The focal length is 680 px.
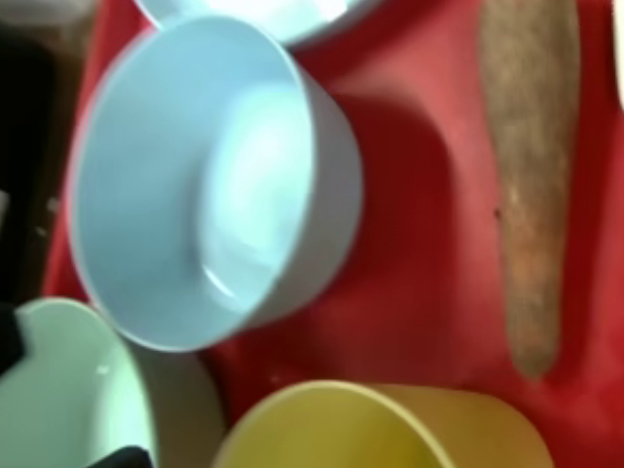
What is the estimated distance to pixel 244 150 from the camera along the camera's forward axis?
0.964ft

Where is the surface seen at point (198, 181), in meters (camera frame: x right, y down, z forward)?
(-0.047, -0.023, 0.305)

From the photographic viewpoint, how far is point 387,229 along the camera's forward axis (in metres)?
0.248

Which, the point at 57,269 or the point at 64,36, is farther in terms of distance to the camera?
the point at 64,36

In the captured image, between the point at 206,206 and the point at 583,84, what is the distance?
0.545 feet

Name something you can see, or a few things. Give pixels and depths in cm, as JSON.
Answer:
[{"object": "brown stick", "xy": [532, 162], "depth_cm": 19.3}]

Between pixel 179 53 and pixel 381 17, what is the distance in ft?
0.251

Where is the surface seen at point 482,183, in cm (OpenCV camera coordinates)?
(5.8, -1.7, 22.7)

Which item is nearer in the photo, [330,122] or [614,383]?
[614,383]

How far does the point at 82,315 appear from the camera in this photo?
0.926 feet

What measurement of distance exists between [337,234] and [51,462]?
0.183 meters

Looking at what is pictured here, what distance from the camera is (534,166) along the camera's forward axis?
0.192m

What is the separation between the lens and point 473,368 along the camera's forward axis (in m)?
0.222

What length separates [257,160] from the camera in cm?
28.9

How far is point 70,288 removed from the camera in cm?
34.5

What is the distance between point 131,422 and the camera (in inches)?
12.59

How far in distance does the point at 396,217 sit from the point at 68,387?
17.5cm

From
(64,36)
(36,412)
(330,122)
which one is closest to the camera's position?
(330,122)
